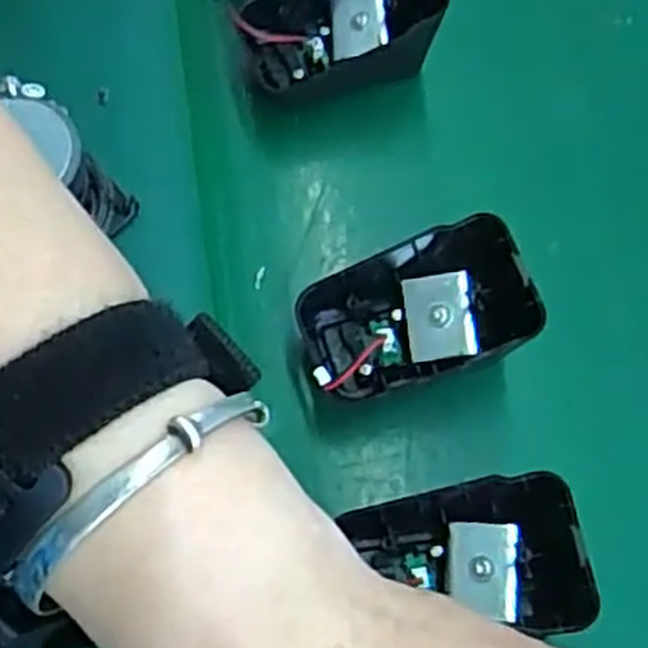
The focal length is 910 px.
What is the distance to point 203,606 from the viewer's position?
17.0 centimetres

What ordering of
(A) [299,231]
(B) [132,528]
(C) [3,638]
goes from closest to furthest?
(B) [132,528], (C) [3,638], (A) [299,231]

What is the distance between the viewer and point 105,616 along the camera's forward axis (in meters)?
0.175

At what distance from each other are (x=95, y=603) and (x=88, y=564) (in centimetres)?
1.0

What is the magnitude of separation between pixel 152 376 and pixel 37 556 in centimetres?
4.2

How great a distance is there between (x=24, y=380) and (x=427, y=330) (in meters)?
0.152

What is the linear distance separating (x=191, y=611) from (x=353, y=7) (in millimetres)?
246

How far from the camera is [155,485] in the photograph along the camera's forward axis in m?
0.171

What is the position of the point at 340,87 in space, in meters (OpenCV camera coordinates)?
(0.006, -0.085, 0.338)

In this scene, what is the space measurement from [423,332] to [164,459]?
0.446 ft

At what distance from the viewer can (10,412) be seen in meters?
0.168

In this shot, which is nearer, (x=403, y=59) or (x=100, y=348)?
(x=100, y=348)

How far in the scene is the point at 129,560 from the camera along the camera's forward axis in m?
0.169

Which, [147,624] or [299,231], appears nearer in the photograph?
[147,624]

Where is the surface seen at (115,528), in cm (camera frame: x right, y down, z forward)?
(-3.9, 3.9, 16.9)

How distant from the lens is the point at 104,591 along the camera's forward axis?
6.79 inches

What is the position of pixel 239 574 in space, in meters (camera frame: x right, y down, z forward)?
(-0.016, 0.048, 0.172)

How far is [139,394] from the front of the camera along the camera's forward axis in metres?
0.178

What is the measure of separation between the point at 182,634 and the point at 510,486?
0.386 ft

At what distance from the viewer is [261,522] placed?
0.587ft

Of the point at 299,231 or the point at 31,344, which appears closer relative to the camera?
the point at 31,344

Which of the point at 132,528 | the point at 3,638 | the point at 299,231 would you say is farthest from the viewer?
the point at 299,231

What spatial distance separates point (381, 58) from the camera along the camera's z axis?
32.5cm
